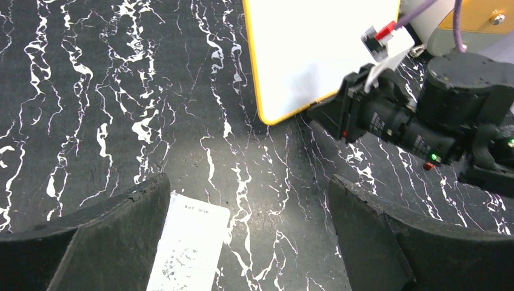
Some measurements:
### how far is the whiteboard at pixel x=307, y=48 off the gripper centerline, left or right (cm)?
Right by 8.1 cm

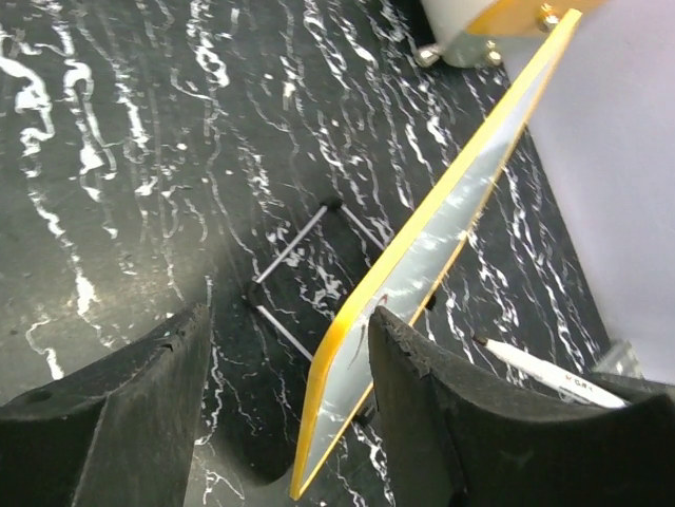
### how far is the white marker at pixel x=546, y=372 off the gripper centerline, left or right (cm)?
Right by 11.8 cm

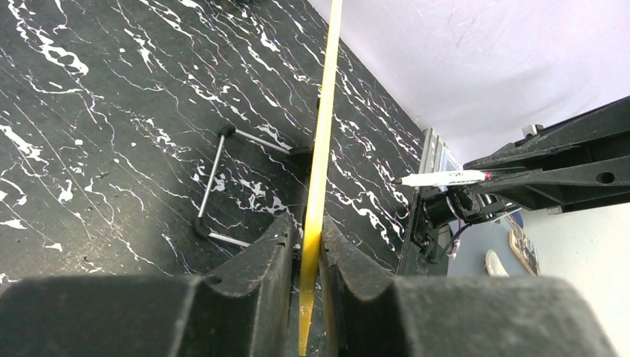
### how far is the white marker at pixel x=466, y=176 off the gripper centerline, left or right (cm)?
Right by 11.6 cm

